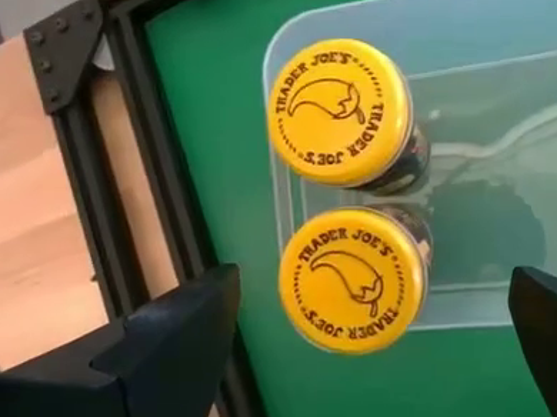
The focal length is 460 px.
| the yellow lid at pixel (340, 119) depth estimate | 6in. |
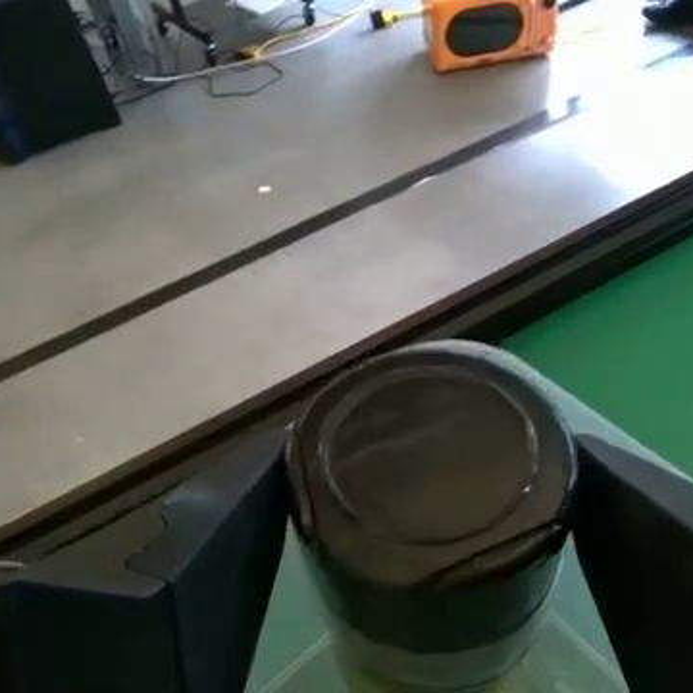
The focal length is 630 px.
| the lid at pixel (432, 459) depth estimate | 4in. |
